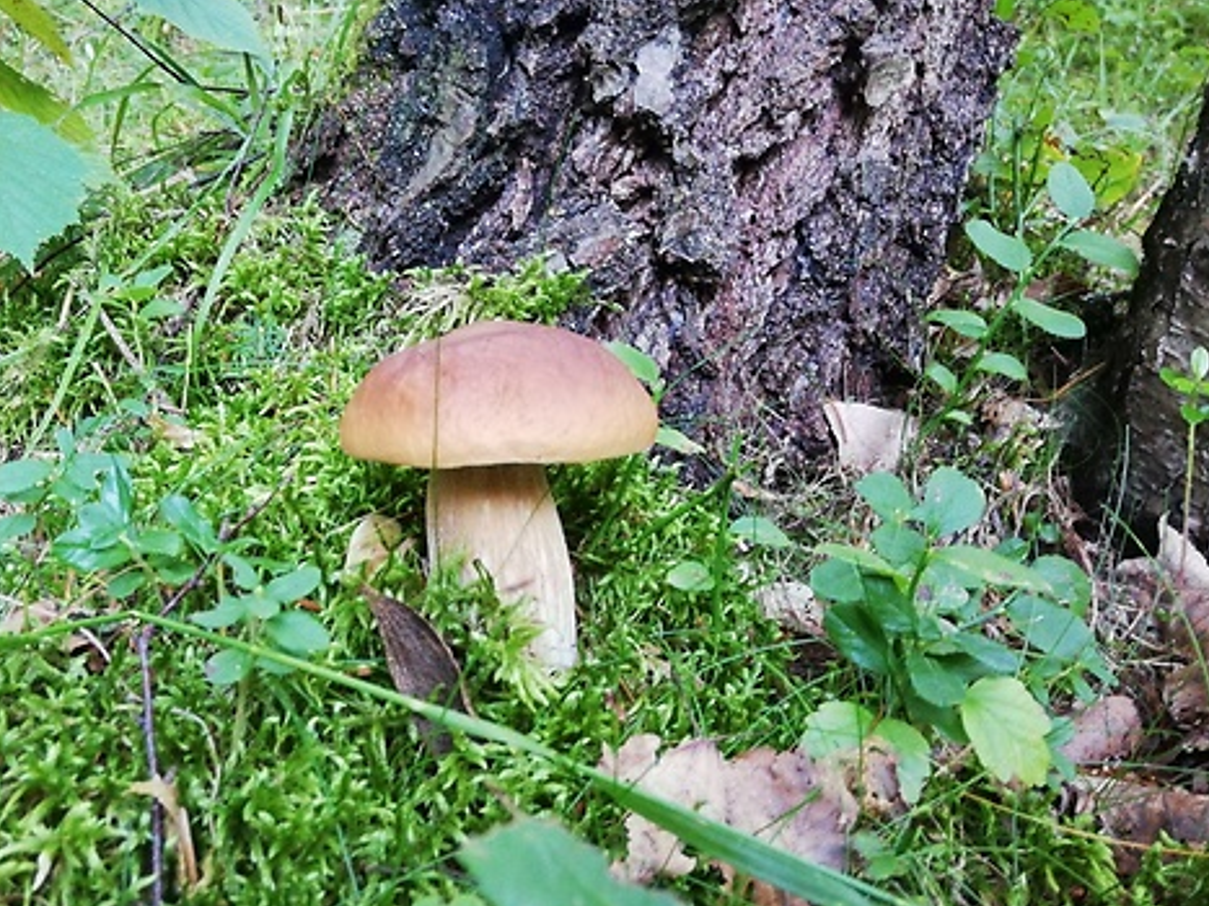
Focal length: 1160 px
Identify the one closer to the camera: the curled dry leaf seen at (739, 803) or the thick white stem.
the curled dry leaf
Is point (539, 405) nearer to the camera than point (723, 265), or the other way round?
point (539, 405)
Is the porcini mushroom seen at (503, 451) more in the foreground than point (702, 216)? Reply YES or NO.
YES
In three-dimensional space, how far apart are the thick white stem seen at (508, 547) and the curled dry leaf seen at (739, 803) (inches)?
4.2 inches
